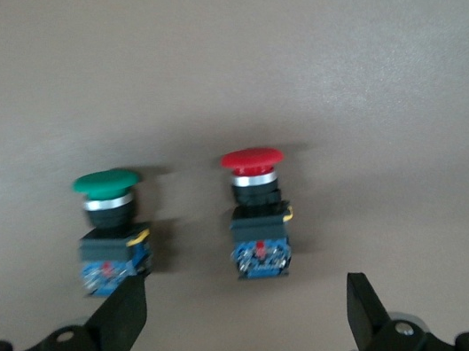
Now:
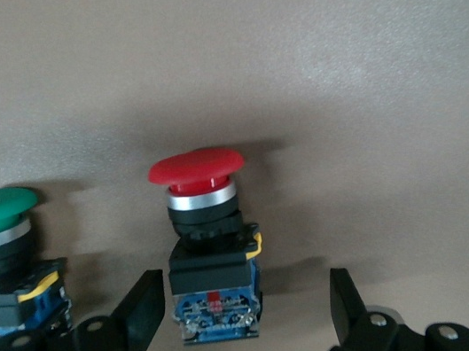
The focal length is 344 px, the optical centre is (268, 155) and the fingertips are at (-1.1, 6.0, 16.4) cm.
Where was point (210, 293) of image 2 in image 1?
[258, 242]
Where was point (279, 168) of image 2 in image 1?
[305, 163]
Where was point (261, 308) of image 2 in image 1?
[291, 254]
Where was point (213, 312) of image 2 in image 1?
[259, 256]
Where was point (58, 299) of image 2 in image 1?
[145, 250]
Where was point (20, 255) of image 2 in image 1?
[127, 216]
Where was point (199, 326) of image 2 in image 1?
[249, 266]
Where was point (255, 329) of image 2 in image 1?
[287, 269]
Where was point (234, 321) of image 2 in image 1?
[273, 263]
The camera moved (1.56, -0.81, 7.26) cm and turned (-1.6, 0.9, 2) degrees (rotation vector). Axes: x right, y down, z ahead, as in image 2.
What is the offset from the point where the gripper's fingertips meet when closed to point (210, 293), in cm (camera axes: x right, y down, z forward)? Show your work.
In image 1: (258, 242)
Lens distortion: small
With the camera's turn undone = (258, 242) rotated by (1.6, -0.9, -2) degrees = (256, 232)
Disparity in y = 232 − 293 = -61 px
Pixels from centre = 232 − 155 = 77 px
Depth = (focal length × move down − pixels from centre × move ahead) / disparity = (344 × (-0.81) − 77 × 7.26) / (-61) = (-278.64 − 559.02) / (-61) = -837.66 / (-61) = 13.7 cm
Right of the camera = (x − centre x) × depth / focal length = (210 − 268) × 13.7 / 344 = -2.3 cm
Down from the camera = (y − centre y) × depth / focal length = (293 − 155) × 13.7 / 344 = 5.5 cm
Offset = (right, down, depth) − fingertips = (-2.3, 5.5, 13.7) − (-1.1, 6.0, 16.4) = (-1.2, -0.5, -2.7) cm
Would the fingertips close on that exact spot? maybe
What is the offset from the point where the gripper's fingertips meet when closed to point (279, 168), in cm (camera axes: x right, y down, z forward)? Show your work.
In image 1: (305, 163)
Lens distortion: small, but the parallax is too slight for a reliable depth
Depth by eye ≈ 15.9 cm
Right of the camera = (x − centre x) × depth / focal length = (279 − 268) × 15.9 / 344 = 0.5 cm
Down from the camera = (y − centre y) × depth / focal length = (168 − 155) × 15.9 / 344 = 0.6 cm
Offset = (right, down, depth) − fingertips = (0.5, 0.6, 15.9) − (-1.1, 6.0, 16.4) = (1.6, -5.4, -0.5) cm
Would the fingertips close on that exact spot? no
